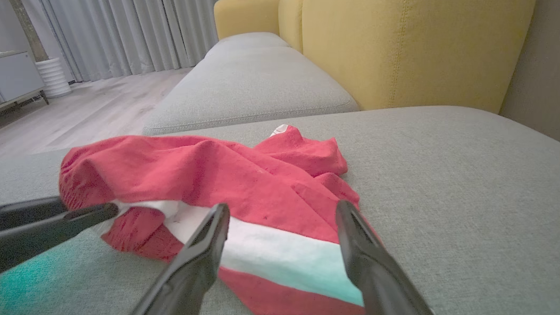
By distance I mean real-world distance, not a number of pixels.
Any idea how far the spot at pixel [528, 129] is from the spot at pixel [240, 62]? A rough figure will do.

About 93 centimeters.

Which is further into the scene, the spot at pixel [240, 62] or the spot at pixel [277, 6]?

The spot at pixel [277, 6].

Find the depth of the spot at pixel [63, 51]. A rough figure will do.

About 334 centimeters.

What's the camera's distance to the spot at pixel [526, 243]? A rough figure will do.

About 19 centimeters.

